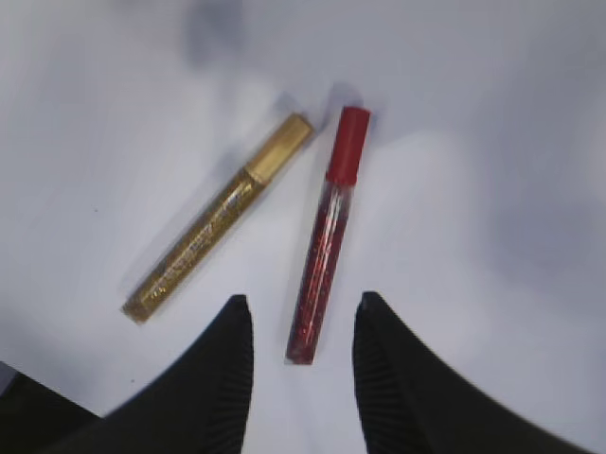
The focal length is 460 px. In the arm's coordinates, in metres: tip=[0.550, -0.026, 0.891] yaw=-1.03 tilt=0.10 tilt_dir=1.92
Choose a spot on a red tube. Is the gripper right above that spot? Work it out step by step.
Red tube: at (327, 235)
Going straight down, the gripper lands at: (317, 182)
Offset right in the image ≈ 0.005 m
Offset up in the image ≈ -0.019 m
Image right, in the arm's axes = (cos(yaw), sin(yaw)) = (cos(-1.03), sin(-1.03)) = (0.515, -0.857)
Image up, in the arm's axes = (-sin(yaw), cos(yaw)) = (0.857, 0.515)
Move = offset right × image right + offset up × image up = 0.005 × (0.515, -0.857) + (-0.019) × (0.857, 0.515) = (-0.014, -0.014) m
New position = tip + move = (0.550, -0.026) + (-0.014, -0.014) = (0.536, -0.040) m
Length of the move = √((-0.014)² + (-0.014)²) = 0.01980 m
Lined up (within 0.02 m)? 0.01980 < 0.02, so yes
